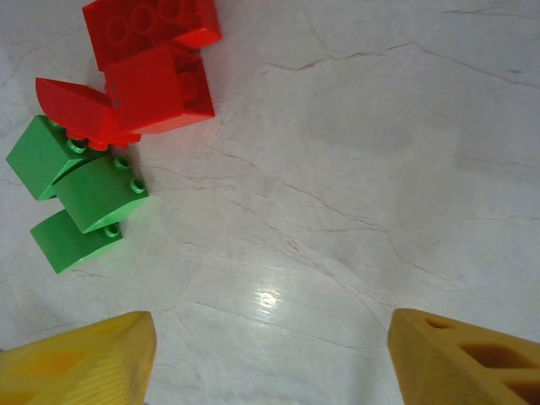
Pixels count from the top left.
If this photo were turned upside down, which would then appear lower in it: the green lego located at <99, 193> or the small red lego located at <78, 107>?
The small red lego.

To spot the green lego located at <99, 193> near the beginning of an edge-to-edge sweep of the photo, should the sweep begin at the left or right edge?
Left.

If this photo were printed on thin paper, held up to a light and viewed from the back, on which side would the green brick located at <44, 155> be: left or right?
Right.

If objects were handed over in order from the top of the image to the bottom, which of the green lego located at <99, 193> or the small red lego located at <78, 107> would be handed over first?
The small red lego.

